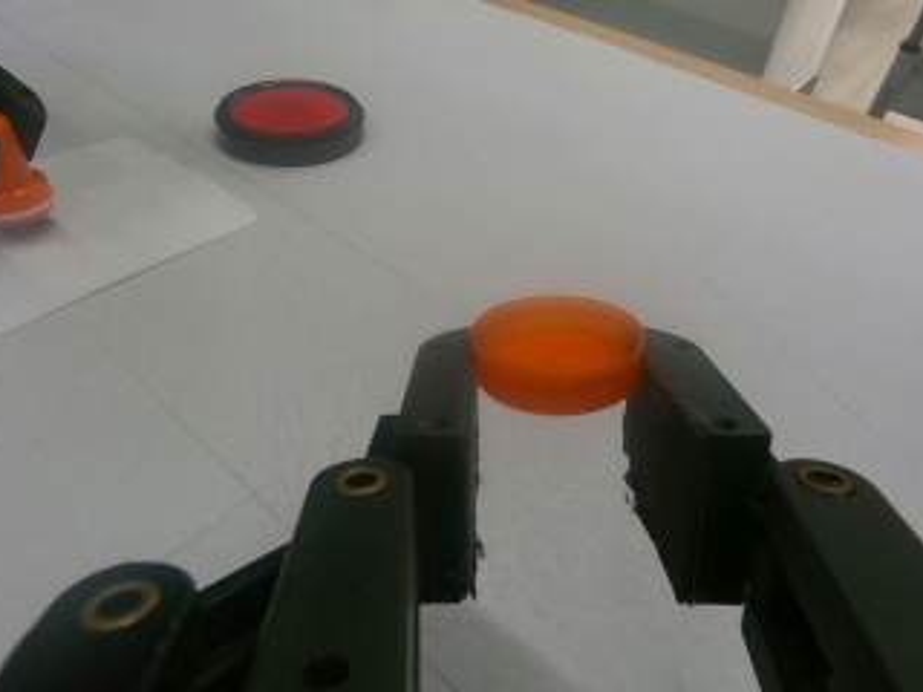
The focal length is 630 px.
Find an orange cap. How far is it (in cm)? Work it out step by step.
Position in the image: (12, 200)
Edges: (8, 125), (8, 223)
Span in pixels = 223 - 125 = 98 px
Real span ~ 3.3 cm
Distance from the camera = focal length * real span / span in pixels = 630 * 3.3 / 98 = 21.2 cm
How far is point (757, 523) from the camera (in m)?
0.072
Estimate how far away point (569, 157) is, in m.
0.316
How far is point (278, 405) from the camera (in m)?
0.185
